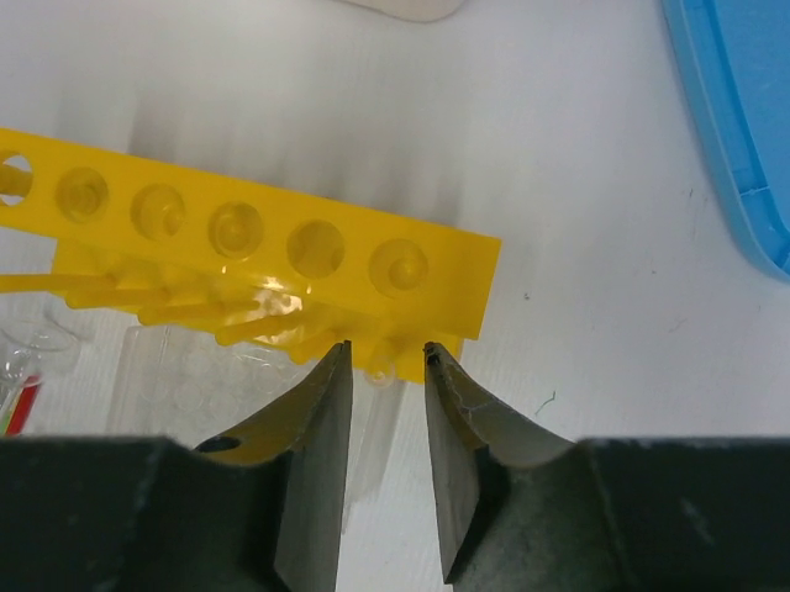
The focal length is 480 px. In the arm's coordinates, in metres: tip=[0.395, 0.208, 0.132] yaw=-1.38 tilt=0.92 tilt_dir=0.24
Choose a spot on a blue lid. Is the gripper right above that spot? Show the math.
Blue lid: pixel (731, 42)
Going straight down, the gripper lands at: (401, 334)
Gap right in the picture: about 0.172 m
Gap up in the picture: about 0.153 m
Picture right, in the arm's axes = (cos(yaw), sin(yaw)) = (cos(-1.38), sin(-1.38)) = (0.190, -0.982)
Picture up, in the arm's axes = (-sin(yaw), cos(yaw)) = (0.982, 0.190)
Move = gap right * picture right + gap up * picture up = 0.172 * (0.190, -0.982) + 0.153 * (0.982, 0.190) = (0.183, -0.140) m
Goal = tip + move = (0.395, 0.208) + (0.183, -0.140) = (0.578, 0.068) m
Length of the move = sqrt(0.183^2 + (-0.140)^2) = 0.230 m
Lined up (within 0.02 m)? 0.230 >= 0.02, so no
